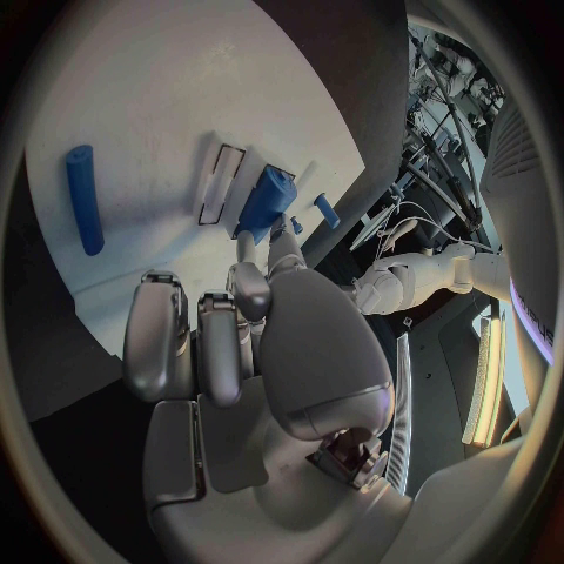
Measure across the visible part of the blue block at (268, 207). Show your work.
Real size ≈ 2.9 cm
Opposite edges: (249, 197), (281, 215)
Size in the image = √((281 − 249)² + (215 − 197)²) = 37 px
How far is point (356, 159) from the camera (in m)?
0.206
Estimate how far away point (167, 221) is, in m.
0.099
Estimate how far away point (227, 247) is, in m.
0.180
